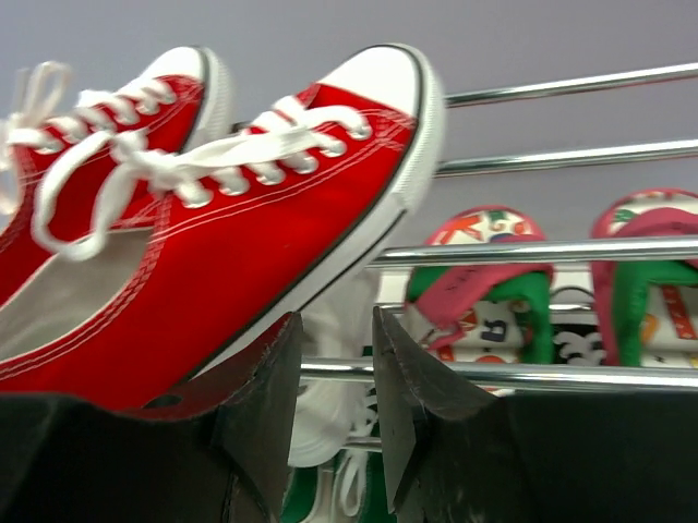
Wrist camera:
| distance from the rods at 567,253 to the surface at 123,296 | 17.6 centimetres. |
